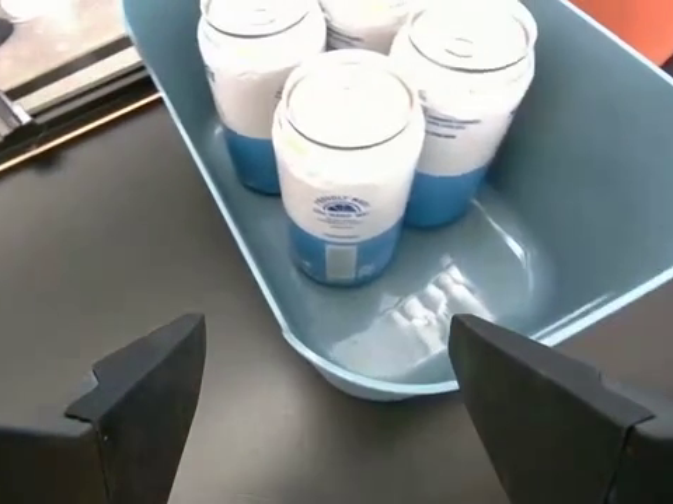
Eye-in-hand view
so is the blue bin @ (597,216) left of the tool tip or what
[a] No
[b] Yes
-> a
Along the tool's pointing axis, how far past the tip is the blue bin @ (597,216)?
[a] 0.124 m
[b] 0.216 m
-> a
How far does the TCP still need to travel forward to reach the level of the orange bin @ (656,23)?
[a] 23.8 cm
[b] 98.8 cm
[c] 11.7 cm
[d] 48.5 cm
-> a
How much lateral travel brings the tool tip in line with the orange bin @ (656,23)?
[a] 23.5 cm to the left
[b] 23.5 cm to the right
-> b
